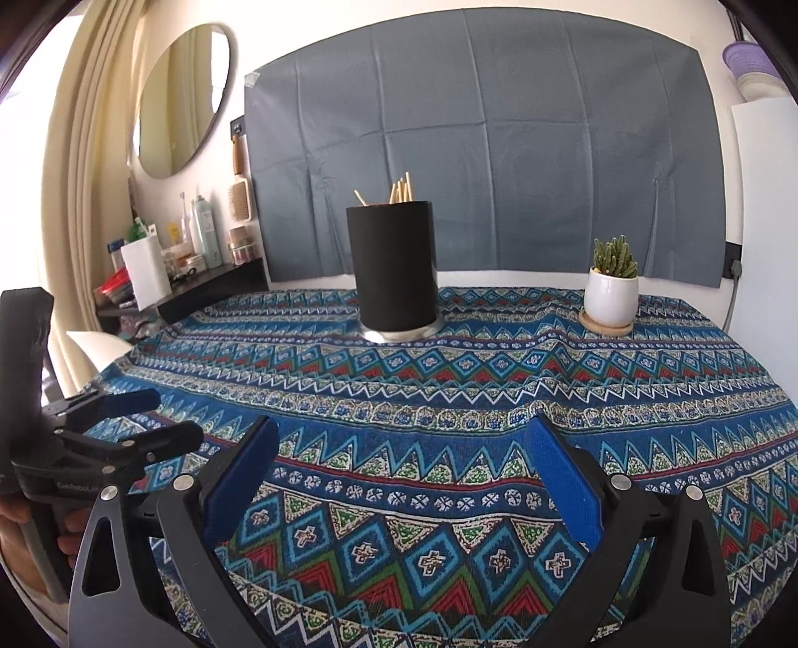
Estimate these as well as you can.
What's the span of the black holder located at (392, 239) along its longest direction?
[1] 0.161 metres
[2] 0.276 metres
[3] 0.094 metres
1
